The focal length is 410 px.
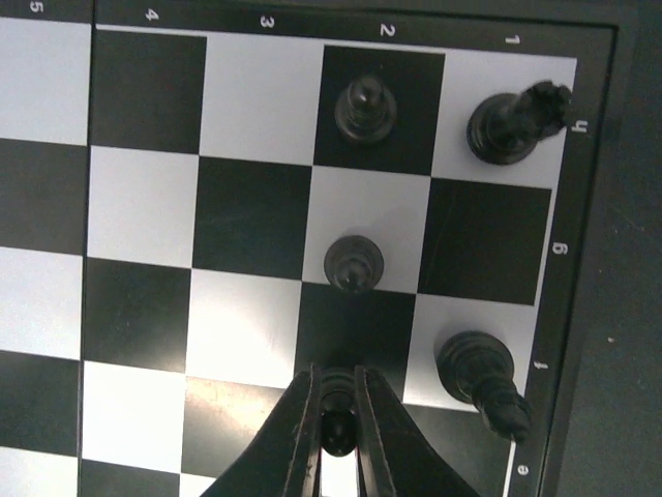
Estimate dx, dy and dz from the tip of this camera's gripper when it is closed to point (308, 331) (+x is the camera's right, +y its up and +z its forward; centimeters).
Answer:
(-0.8, 1.0, 1.8)

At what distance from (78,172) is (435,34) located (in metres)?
0.104

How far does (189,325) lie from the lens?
116 mm

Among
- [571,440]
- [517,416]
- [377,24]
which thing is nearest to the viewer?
[517,416]

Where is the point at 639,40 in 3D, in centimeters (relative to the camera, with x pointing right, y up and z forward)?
(8.8, 5.9, 11.3)

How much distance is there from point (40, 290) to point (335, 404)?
0.305ft

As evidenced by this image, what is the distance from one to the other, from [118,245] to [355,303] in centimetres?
6.9

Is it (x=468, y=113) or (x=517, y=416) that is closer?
(x=517, y=416)

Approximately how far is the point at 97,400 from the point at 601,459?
15.8 cm

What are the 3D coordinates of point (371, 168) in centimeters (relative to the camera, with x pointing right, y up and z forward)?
(1.2, 2.2, 10.7)

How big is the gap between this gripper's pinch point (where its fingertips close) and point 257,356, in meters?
0.030

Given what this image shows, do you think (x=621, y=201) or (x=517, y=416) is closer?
(x=517, y=416)

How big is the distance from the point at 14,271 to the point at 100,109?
0.055m

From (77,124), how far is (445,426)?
134 mm

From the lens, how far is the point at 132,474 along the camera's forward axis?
0.402 ft

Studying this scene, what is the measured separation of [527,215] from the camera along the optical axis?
10.5cm

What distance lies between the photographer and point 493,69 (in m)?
0.102

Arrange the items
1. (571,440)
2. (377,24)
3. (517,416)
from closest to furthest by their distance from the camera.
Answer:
(517,416), (377,24), (571,440)

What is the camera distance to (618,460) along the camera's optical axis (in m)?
0.127

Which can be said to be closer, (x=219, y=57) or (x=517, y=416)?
(x=517, y=416)

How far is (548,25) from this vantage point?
101 mm

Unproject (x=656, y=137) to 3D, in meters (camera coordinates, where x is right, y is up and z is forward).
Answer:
(0.095, 0.033, 0.116)

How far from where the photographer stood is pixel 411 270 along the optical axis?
0.109 metres

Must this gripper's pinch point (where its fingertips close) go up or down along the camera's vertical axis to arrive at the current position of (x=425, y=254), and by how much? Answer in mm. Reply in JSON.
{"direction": "up", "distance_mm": 32}

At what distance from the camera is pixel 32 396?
0.401ft

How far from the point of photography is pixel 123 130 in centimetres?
11.1

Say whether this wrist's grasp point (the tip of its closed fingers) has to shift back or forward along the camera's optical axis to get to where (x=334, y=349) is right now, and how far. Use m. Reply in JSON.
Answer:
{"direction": "forward", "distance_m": 0.018}
